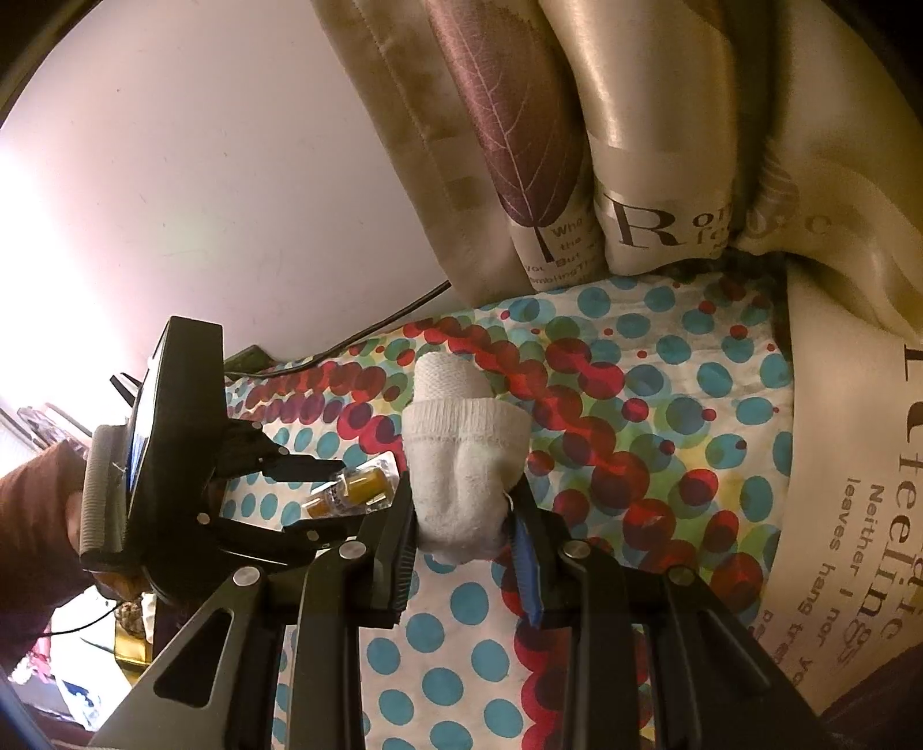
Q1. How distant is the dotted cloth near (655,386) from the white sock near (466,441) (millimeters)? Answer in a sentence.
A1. The 3D distance between the white sock near (466,441) and the dotted cloth near (655,386) comes to 146 millimetres.

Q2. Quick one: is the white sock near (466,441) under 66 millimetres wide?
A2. Yes.

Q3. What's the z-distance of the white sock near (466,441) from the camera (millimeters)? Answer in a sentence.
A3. In camera coordinates, the white sock near (466,441) has a depth of 101 millimetres.

